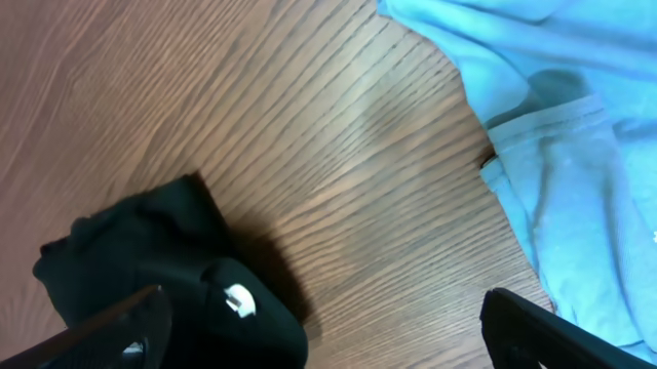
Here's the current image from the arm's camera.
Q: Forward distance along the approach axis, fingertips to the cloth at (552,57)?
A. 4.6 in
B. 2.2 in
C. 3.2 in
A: A.
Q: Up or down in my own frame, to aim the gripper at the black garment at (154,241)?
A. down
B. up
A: A.
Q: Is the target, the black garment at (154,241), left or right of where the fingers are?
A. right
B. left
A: B.
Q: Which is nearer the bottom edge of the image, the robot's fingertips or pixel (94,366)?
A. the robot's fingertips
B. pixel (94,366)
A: B.
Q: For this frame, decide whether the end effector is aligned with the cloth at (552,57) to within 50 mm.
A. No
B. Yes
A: A.
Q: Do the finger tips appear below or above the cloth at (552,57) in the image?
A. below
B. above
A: A.
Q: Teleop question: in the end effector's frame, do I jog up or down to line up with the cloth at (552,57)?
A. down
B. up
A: B.
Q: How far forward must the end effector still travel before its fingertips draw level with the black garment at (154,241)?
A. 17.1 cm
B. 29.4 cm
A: A.
